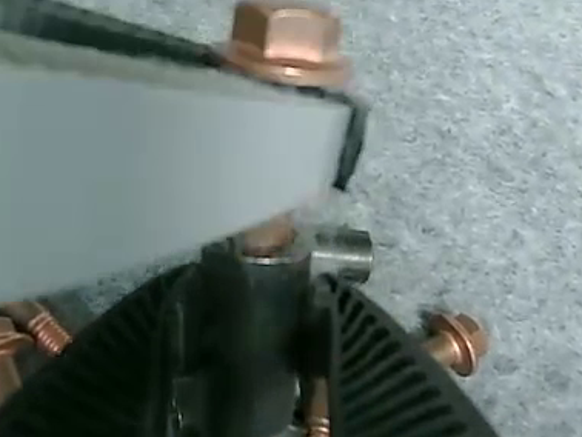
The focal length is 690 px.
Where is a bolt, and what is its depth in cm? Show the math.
Pixel: (285, 42)
Opposite edges: (232, 36), (339, 49)
Size in pixels = sqrt((339 - 232)^2 + (49 - 36)^2) = 108 px
Physical size ≈ 1.5 cm
Depth = focal length * physical size / size in pixels = 690 * 1.5 / 108 = 9.6 cm
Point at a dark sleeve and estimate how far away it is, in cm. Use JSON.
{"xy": [244, 346], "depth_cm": 11.8}
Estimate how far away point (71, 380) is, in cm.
9.3
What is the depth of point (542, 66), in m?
0.329
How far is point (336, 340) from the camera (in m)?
0.106
